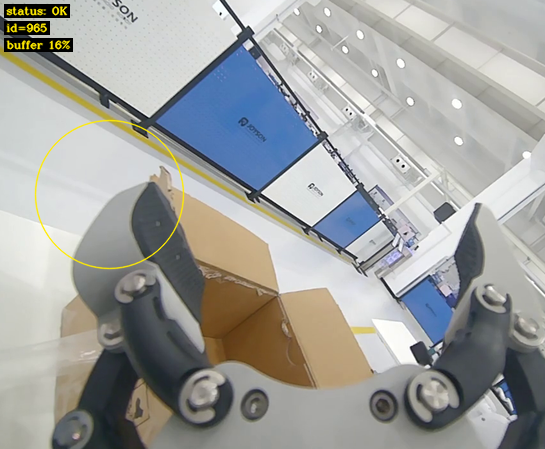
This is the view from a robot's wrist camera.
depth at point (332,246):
6.01 m
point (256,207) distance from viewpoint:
3.76 m
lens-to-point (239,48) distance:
2.35 m
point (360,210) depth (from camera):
5.34 m
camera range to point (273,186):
3.85 m
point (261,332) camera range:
0.61 m
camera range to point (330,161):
3.91 m
